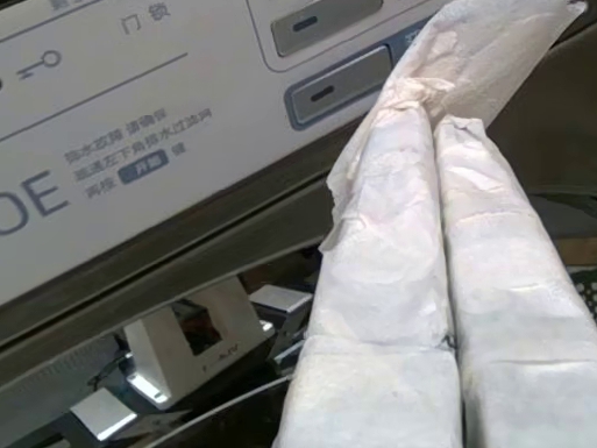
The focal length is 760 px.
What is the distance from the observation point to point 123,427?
0.241 metres

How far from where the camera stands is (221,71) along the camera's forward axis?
16.2cm

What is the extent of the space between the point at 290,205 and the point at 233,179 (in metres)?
0.023

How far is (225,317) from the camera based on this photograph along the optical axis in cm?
22.3

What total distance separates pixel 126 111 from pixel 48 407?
96 millimetres

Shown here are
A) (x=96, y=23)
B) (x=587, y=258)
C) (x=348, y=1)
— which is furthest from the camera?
(x=587, y=258)

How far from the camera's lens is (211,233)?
0.192 m

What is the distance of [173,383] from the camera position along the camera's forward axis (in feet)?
0.776

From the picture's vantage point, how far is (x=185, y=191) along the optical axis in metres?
0.177

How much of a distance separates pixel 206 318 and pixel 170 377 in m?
0.028

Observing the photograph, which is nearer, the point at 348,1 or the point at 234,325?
the point at 348,1

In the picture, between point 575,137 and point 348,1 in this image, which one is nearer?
point 348,1

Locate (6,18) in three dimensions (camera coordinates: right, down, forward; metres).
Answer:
(-0.050, -0.036, 0.134)

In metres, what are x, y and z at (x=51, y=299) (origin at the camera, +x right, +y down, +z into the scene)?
(-0.055, 0.017, 0.178)

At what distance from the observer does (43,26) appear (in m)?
0.137

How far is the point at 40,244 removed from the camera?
166 mm

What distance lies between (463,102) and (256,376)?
138 millimetres

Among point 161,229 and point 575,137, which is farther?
point 575,137

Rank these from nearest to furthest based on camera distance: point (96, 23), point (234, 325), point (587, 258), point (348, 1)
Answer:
point (96, 23), point (348, 1), point (234, 325), point (587, 258)

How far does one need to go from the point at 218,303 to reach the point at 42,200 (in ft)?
0.223

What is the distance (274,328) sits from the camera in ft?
0.802

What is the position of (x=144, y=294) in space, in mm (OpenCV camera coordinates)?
(-37, 17, 194)
